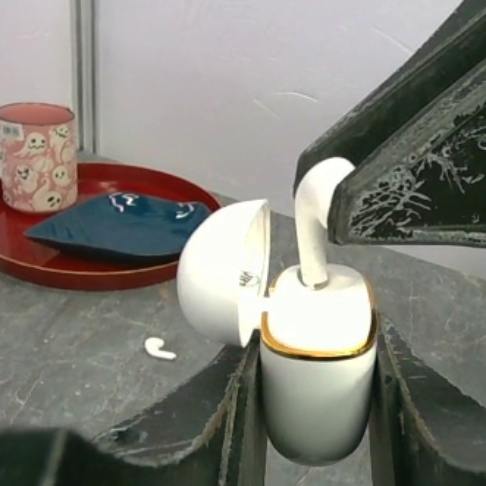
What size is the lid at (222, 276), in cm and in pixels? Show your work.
True size ≈ 3.0 cm
Edges: (218, 341), (227, 208)
Apparent size = √((227 − 218)² + (341 − 208)²) = 133 px
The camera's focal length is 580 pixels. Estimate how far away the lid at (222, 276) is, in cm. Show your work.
Distance from the camera = focal length × true size / apparent size = 580 × 3.0 / 133 = 13.1 cm
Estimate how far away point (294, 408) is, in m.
0.104
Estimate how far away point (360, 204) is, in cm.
12.0
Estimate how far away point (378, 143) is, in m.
0.137
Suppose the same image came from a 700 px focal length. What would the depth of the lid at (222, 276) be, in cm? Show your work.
Distance from the camera = focal length × true size / apparent size = 700 × 3.0 / 133 = 15.8 cm
